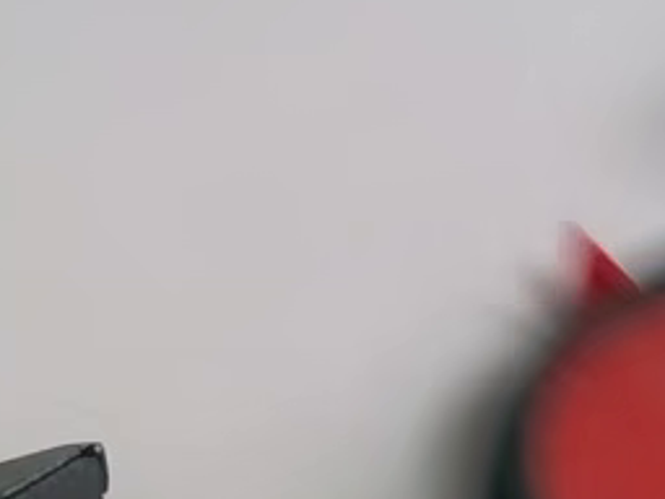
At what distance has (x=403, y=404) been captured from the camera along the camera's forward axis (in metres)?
0.219

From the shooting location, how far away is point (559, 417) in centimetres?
20.0

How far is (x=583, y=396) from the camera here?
0.206 m

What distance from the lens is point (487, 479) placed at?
0.665 feet

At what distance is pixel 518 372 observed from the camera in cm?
23.0

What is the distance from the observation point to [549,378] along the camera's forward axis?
211 millimetres

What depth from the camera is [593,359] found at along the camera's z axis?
0.215 meters

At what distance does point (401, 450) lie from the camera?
0.682 ft
